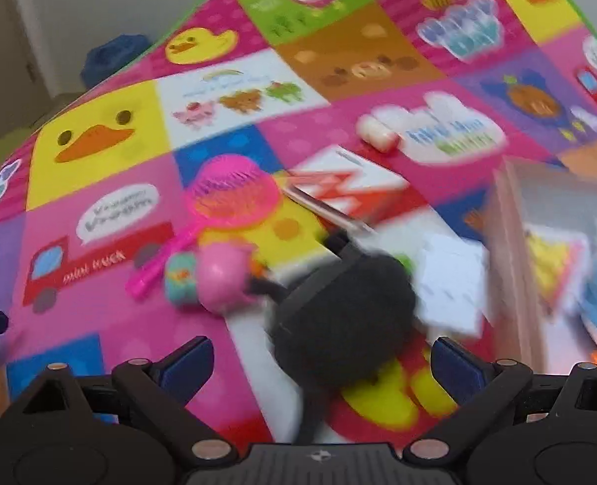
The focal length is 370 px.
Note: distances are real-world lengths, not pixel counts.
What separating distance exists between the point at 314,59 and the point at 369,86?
0.381 feet

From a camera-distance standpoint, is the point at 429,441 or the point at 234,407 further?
the point at 234,407

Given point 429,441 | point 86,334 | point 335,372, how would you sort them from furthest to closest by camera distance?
point 86,334 → point 335,372 → point 429,441

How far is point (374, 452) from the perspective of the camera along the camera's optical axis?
5.4cm

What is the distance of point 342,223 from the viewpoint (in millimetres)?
292

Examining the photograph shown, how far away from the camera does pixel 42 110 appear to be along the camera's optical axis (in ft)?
5.71

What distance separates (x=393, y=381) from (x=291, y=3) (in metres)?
0.61

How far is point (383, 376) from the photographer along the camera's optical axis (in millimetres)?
216

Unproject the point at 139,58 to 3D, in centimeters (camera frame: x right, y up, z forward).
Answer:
(-29.6, 33.7, 57.2)

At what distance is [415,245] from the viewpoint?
0.28 m

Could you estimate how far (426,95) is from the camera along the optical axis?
17.21 inches

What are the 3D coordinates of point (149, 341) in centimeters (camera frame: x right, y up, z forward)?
(-10.6, -6.9, 23.9)

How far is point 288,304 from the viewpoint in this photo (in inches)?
7.54

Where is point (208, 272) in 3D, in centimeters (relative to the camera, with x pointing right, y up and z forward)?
(-5.9, -1.9, 23.9)

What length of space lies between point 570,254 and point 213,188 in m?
0.29

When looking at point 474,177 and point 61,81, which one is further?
point 61,81

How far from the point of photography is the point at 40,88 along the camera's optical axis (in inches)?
65.97

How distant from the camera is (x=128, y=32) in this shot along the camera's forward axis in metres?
1.36

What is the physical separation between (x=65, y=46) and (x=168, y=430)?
7.349 feet

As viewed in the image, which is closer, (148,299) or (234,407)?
(234,407)

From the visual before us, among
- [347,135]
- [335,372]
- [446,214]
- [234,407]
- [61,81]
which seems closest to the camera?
[335,372]

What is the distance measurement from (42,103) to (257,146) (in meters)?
2.17

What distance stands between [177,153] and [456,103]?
34.9 centimetres
